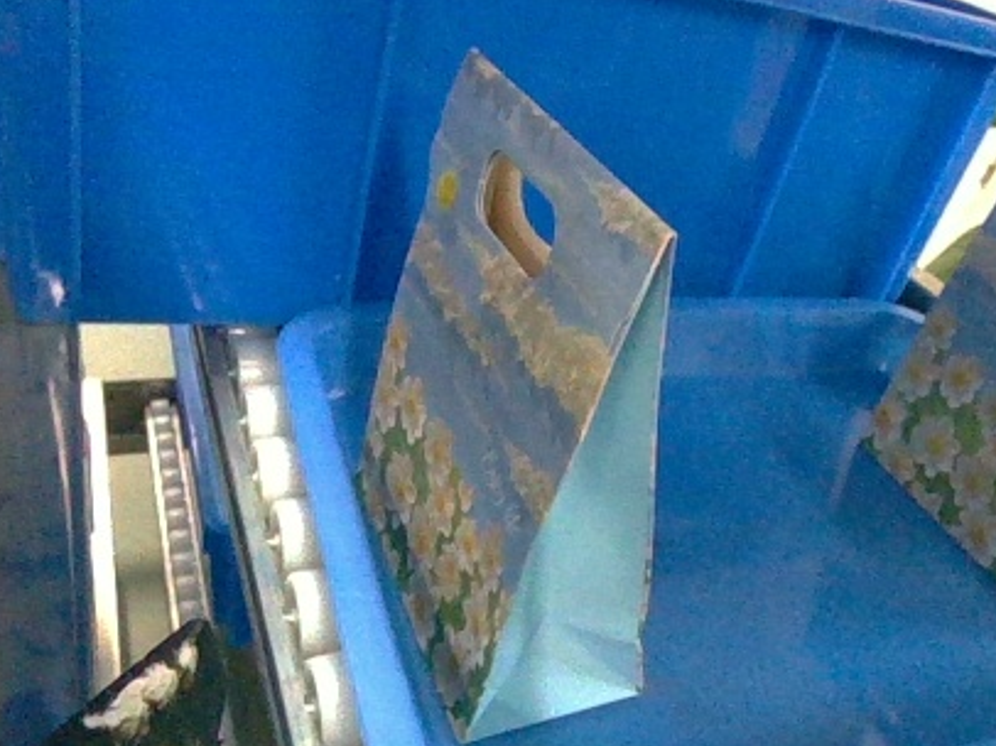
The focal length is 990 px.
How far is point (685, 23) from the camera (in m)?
0.403
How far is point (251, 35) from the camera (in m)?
0.330
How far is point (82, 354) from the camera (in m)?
0.365
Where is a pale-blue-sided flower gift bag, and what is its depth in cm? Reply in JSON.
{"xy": [523, 408], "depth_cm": 24.4}
